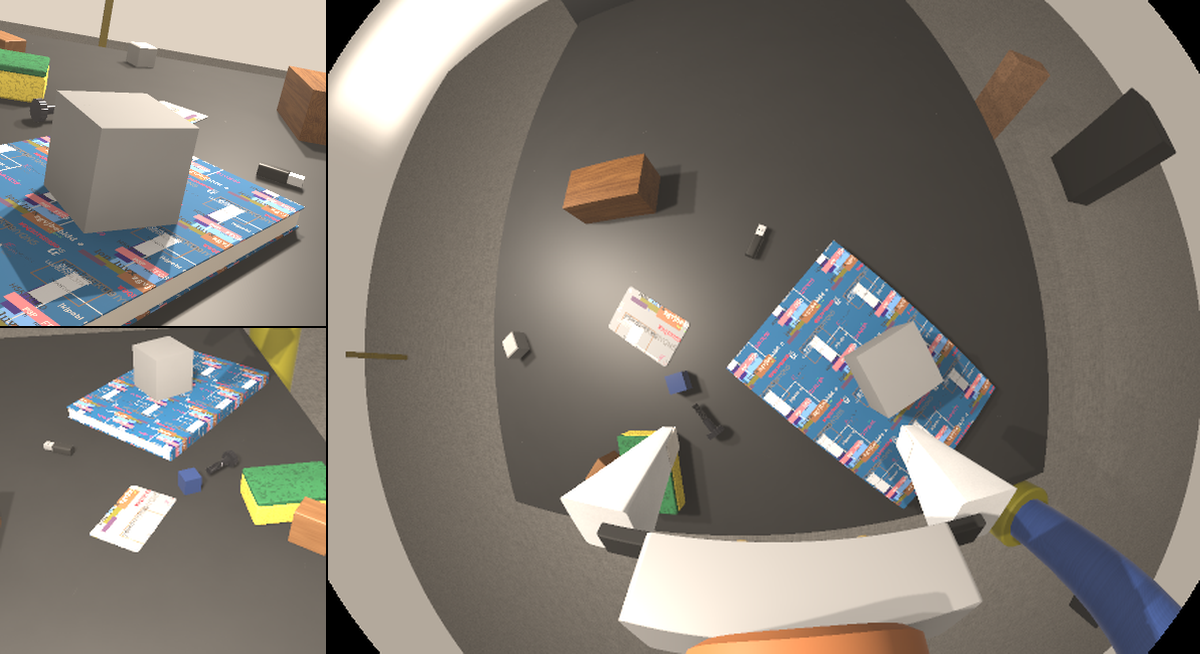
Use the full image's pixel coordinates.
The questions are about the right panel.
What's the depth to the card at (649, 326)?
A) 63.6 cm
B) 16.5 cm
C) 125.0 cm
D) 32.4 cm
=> D
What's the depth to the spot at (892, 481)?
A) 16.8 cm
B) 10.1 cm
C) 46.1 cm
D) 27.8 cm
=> D
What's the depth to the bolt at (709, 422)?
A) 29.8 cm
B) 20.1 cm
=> A
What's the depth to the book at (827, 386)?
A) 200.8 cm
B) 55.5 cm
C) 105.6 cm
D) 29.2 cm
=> D
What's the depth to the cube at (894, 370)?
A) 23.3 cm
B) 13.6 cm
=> A
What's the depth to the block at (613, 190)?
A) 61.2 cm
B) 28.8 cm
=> B
